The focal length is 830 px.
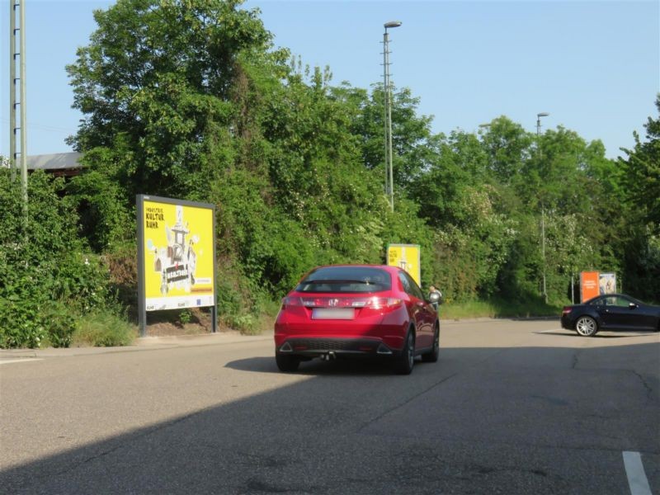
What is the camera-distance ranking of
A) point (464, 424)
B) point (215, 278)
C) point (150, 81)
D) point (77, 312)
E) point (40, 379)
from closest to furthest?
point (464, 424) < point (40, 379) < point (77, 312) < point (215, 278) < point (150, 81)

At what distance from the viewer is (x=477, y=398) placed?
31.3ft

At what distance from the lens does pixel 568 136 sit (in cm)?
7838

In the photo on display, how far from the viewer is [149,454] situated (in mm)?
6199

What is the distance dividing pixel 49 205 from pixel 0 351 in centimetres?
440

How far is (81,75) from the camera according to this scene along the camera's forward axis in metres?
36.2

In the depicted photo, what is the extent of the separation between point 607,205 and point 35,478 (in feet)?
204

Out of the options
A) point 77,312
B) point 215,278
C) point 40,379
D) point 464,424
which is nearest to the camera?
point 464,424

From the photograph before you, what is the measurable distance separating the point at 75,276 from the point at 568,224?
47611 millimetres

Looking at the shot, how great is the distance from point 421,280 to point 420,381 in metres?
30.8

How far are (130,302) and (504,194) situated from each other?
37.0 meters

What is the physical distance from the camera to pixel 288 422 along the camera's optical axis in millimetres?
7578

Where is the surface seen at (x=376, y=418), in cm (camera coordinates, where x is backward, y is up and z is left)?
(-796, -164, -45)

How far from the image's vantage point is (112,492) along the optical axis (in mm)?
5156

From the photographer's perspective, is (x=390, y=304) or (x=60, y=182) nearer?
(x=390, y=304)

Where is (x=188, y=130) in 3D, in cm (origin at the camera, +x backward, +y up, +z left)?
(-2838, 398, 483)

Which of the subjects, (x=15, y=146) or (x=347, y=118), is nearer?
(x=15, y=146)

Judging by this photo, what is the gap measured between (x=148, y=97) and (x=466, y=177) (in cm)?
2440

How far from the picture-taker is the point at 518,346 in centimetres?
1977

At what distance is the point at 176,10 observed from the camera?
2961 centimetres

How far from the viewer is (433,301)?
13961 millimetres

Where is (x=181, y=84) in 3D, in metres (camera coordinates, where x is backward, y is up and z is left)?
(-29.28, 5.74, 5.21)

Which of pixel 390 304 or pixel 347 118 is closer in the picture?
pixel 390 304
